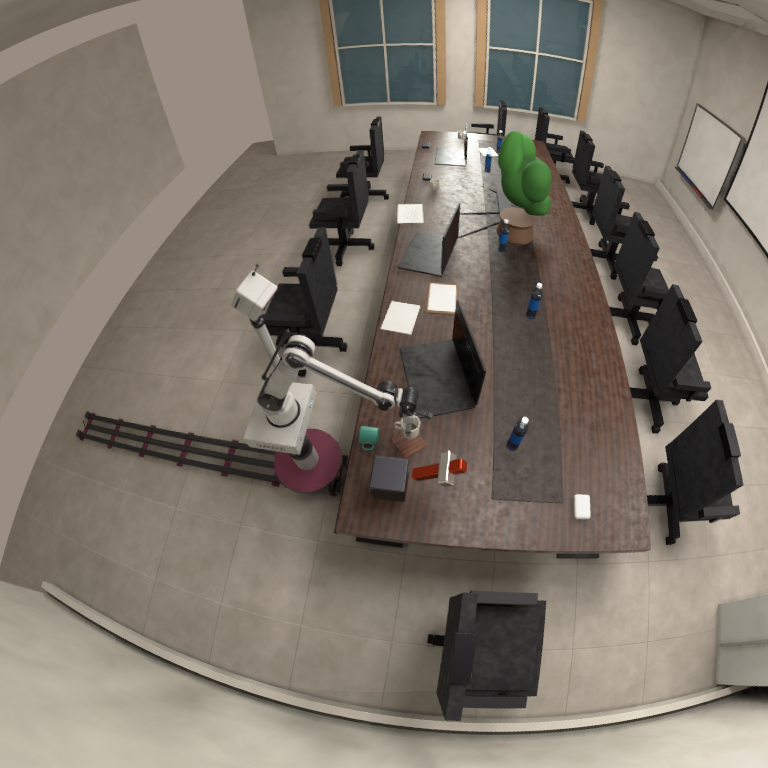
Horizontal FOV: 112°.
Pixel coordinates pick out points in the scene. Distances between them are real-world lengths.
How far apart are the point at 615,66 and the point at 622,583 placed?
6.515 m

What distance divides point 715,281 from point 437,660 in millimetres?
5337

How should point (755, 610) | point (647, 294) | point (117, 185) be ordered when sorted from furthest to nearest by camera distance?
1. point (117, 185)
2. point (647, 294)
3. point (755, 610)

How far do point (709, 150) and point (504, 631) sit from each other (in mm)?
6124

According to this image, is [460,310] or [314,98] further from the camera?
[314,98]

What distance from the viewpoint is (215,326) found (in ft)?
12.206

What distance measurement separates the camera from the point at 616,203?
3.057 metres

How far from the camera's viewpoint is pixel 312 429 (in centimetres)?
270.9

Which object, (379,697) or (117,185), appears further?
(117,185)

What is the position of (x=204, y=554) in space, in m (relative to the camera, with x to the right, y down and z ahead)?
(-1.312, 1.246, 2.475)

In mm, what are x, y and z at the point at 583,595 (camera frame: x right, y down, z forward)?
(1344, 1425, 2139)

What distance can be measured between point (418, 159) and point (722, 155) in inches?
162.00

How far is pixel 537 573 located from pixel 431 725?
1208mm

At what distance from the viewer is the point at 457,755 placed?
1.354 metres

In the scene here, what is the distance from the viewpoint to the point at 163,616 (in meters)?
2.199

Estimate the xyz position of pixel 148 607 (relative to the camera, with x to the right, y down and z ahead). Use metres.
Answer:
(-1.762, 1.672, 2.230)

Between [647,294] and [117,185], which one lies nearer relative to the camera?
[647,294]

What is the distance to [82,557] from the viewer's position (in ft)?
7.946

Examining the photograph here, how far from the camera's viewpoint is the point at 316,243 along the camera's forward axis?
2512mm

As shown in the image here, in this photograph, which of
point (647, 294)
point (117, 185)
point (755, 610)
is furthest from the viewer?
point (117, 185)

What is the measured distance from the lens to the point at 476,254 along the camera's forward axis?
285.7 cm

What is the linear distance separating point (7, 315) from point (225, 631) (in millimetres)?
4639

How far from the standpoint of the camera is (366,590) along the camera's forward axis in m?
2.312
